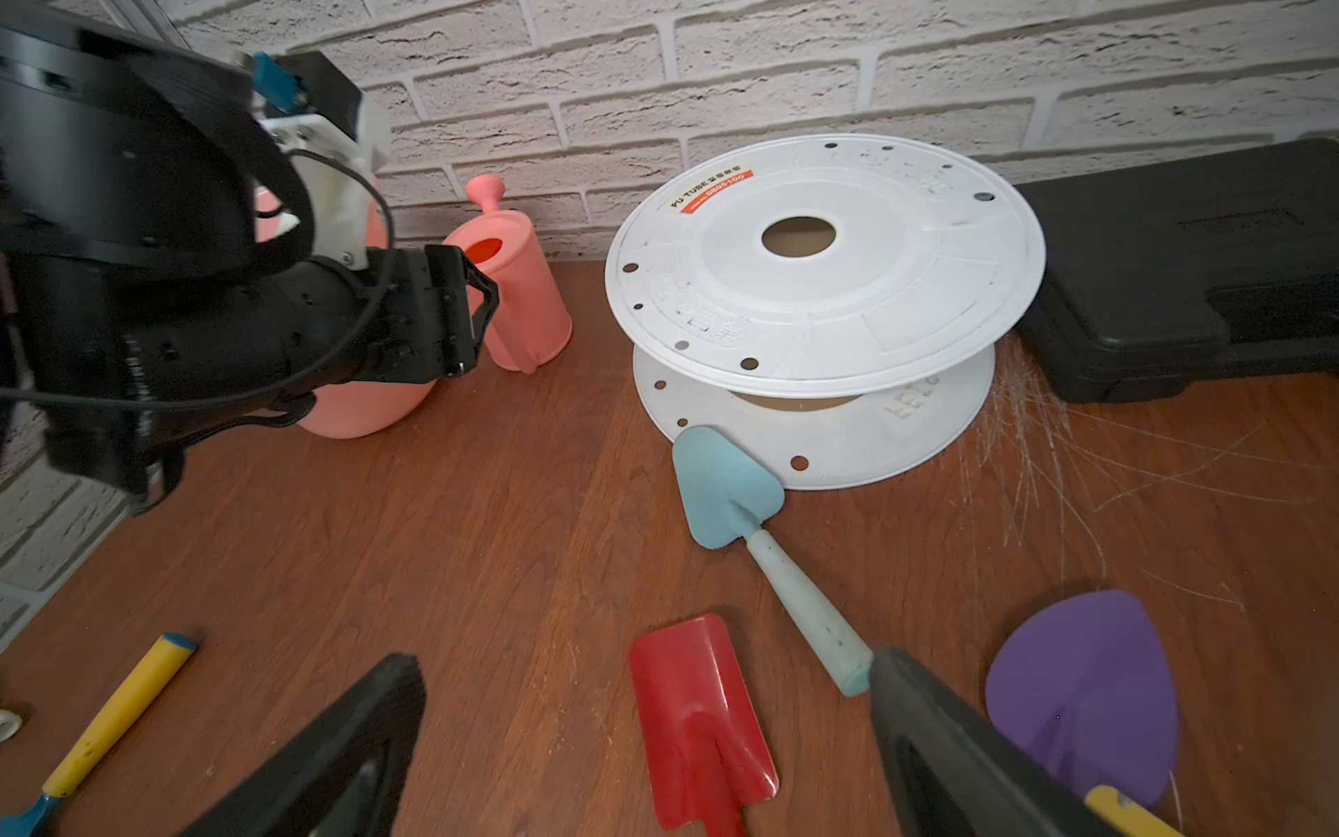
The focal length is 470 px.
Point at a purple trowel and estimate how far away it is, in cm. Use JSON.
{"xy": [1081, 699], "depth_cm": 23.9}
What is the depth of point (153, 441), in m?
0.196
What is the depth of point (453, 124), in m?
0.511
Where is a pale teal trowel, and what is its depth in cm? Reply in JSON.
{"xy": [732, 495], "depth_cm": 34.4}
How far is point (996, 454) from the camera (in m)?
0.328
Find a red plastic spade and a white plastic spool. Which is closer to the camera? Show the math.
Red plastic spade: at (713, 771), depth ≈ 25.8 cm
White plastic spool: at (881, 318), depth ≈ 29.3 cm
Comparison: 25.8 < 29.3
Answer: red plastic spade
